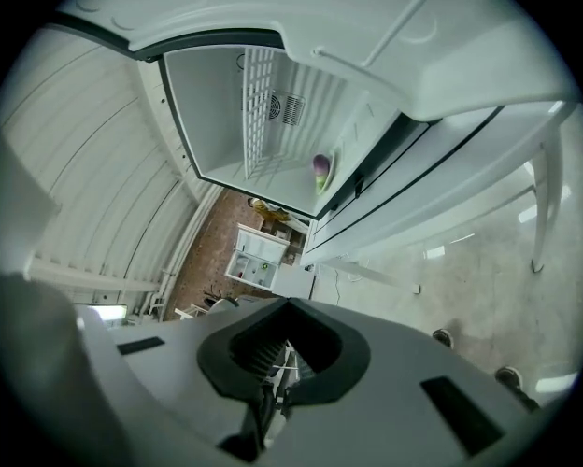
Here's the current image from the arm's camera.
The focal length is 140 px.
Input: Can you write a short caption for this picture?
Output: Wrist camera view of an open white compartment
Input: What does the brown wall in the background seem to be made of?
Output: It seems to be made of brick.
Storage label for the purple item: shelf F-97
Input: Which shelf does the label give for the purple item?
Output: The label gives shelf F-97.
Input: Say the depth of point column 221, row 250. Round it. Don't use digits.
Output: Nine feet.
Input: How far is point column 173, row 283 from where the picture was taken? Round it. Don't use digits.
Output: Seven feet.
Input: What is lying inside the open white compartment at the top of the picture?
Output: A purple and green vegetable
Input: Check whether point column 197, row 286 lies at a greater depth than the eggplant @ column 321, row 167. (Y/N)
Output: Y.
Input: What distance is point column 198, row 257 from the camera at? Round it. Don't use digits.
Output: Nine feet.
